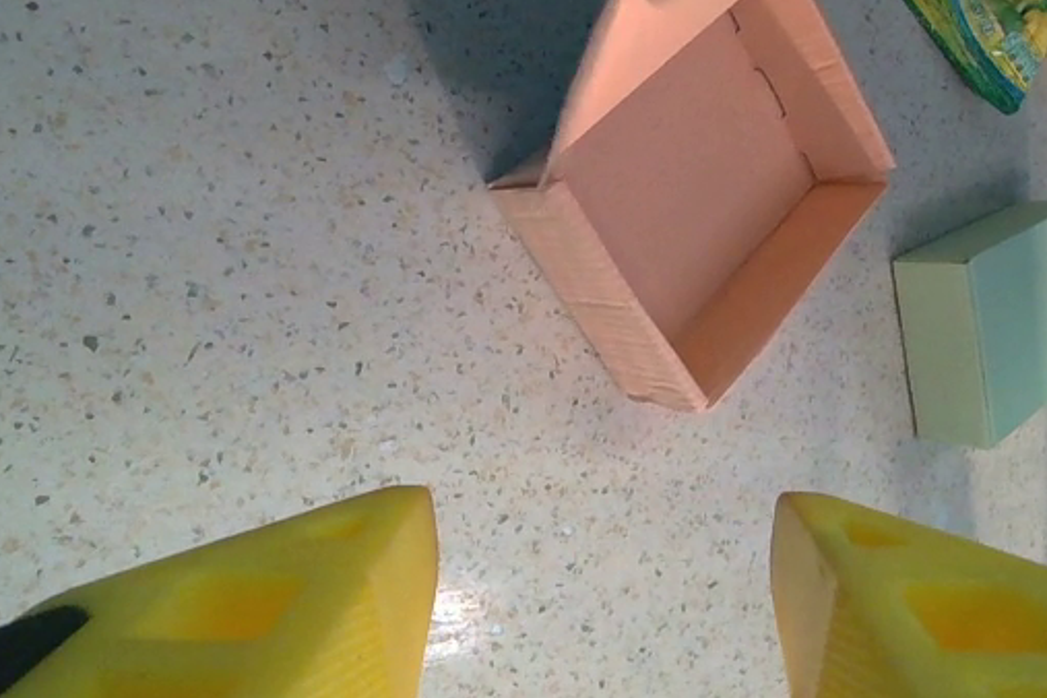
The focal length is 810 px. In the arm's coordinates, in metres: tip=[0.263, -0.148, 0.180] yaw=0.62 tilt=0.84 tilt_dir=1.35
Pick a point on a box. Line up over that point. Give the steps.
Box: at (998, 302)
Going straight down, the gripper lands at: (219, 380)
Offset right in the image ~ 0.364 m
Offset up in the image ~ 0.018 m
Image right, in the arm's axes = (cos(yaw), sin(yaw)) = (cos(0.62), sin(0.62)) = (0.814, 0.581)
Image up, in the arm's axes = (-sin(yaw), cos(yaw)) = (-0.581, 0.814)
Move = offset right * image right + offset up * image up = 0.364 * (0.814, 0.581) + 0.018 * (-0.581, 0.814) = (0.286, 0.226) m
Target = tip + move = (0.263, -0.148) + (0.286, 0.226) = (0.549, 0.078) m
Length of the move = sqrt(0.286**2 + 0.226**2) = 0.365 m
Lined up before moving (within 0.02 m)? 0.365 >= 0.02, so no
